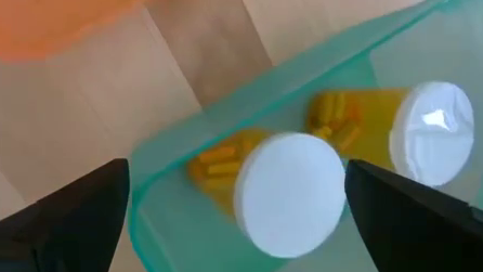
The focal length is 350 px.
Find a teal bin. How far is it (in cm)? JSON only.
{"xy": [433, 42], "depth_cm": 25.2}
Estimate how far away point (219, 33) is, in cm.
18.6
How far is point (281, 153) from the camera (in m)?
0.13
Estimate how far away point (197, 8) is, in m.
0.18
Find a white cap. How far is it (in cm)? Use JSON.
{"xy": [289, 202], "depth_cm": 12.9}
